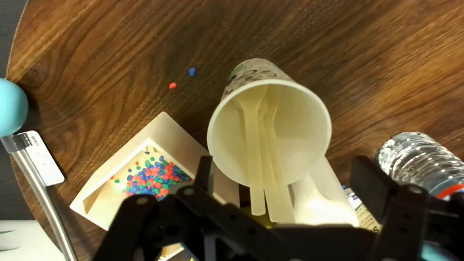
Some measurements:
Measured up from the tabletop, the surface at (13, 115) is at 32 mm.
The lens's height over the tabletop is 275 mm.
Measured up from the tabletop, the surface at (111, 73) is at 0 mm.
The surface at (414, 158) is 46 mm above the tabletop.
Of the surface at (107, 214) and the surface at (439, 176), the surface at (107, 214) is lower.
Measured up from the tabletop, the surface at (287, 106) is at 60 mm.
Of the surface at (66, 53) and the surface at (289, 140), the surface at (66, 53) is lower.
